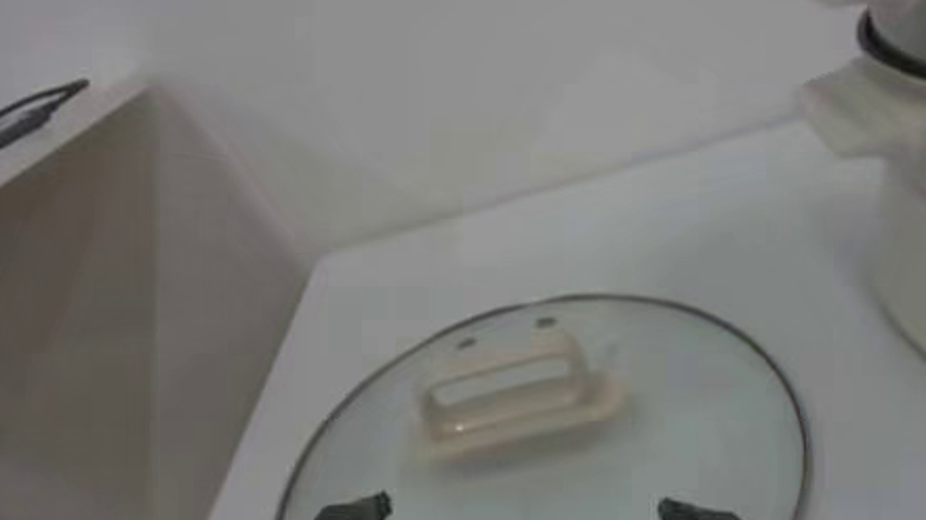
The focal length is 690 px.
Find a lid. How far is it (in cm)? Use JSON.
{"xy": [588, 405], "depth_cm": 34.7}
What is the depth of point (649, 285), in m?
0.473
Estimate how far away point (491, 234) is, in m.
0.604
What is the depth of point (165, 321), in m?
0.742
